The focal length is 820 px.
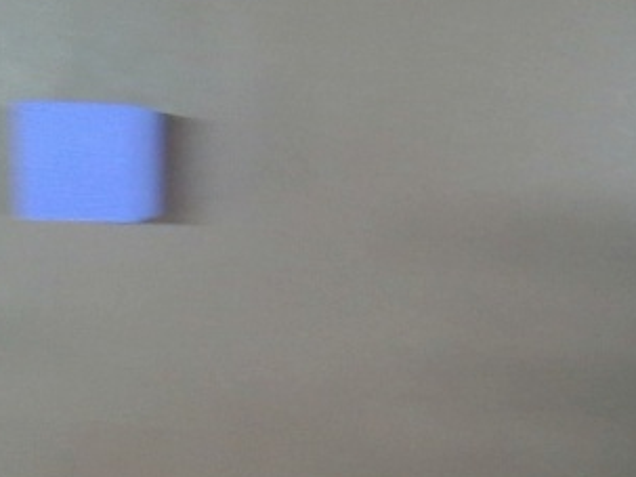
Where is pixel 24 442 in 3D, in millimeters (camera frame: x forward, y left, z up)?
(512, 183, -128)

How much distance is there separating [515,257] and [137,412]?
0.832 ft

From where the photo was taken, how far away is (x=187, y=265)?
0.499m

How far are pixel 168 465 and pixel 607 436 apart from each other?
0.283 m

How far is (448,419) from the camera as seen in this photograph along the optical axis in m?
0.508

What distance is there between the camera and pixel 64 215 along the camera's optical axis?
1.435 ft

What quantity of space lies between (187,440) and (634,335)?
291mm

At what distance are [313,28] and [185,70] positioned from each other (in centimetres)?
7.8

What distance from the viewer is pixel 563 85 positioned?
485mm

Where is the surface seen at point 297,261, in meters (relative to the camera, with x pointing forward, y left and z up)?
(0.498, 0.012, -0.015)

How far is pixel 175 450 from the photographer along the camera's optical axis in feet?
1.679

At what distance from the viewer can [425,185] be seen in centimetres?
49.2

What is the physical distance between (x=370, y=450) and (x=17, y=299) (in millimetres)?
235

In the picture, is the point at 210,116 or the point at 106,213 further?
the point at 210,116

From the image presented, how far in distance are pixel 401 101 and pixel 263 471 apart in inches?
9.65

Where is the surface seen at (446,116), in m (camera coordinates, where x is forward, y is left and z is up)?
(0.487, -0.077, 0.072)

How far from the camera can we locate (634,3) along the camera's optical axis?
479 mm

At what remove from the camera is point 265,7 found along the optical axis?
48.2 centimetres

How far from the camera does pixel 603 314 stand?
0.499 meters

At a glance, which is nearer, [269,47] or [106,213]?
[106,213]

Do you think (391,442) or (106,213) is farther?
(391,442)
